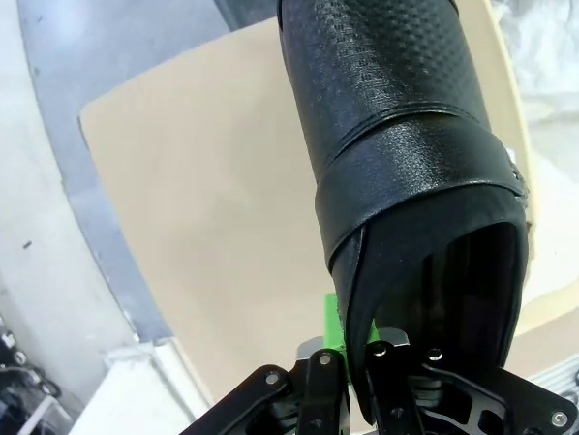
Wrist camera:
**Question:** What distance is the point at x=282, y=279 from the camera at in cm?
**Answer:** 42

**Question:** Tell me whether the point at x=65, y=330 is closer to the camera than the point at x=387, y=47. Yes or no?
**Answer:** no

**Question:** Quick one: depth of the point at x=6, y=192 in cm?
**Answer:** 141

**Question:** How much greater is the camera distance to the point at x=165, y=376 than to the point at x=554, y=15 in cm?
**Answer:** 140

**Question:** Along the viewing direction, how far away is the point at x=59, y=216 in cm?
**Answer:** 144

**Question:** how far is the point at x=554, y=15 from the point at x=6, y=192 in real life
Report lengths in cm.
**Answer:** 210

